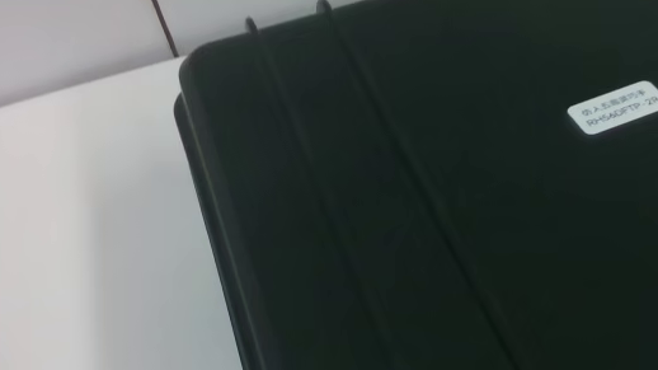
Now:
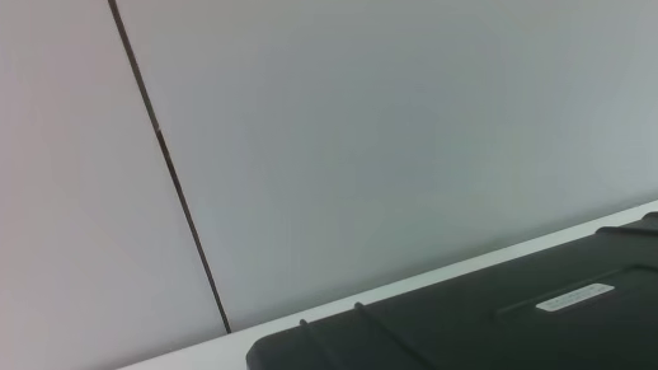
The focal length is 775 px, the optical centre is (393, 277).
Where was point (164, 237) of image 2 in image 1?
out of view
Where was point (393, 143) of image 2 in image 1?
out of view
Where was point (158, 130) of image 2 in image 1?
out of view
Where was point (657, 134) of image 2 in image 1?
out of view
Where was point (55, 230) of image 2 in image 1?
out of view
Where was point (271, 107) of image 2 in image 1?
out of view
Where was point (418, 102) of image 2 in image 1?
out of view
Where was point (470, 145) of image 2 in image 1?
out of view
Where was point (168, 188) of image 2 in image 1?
out of view
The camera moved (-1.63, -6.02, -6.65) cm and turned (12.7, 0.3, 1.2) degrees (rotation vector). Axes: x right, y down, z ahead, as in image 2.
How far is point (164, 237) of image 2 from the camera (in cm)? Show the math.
Match in image 1: out of view, so can't triangulate
Estimated depth ≈ 45.1 cm
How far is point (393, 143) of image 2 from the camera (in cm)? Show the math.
Match in image 1: out of view, so can't triangulate
Estimated depth ≈ 46.6 cm
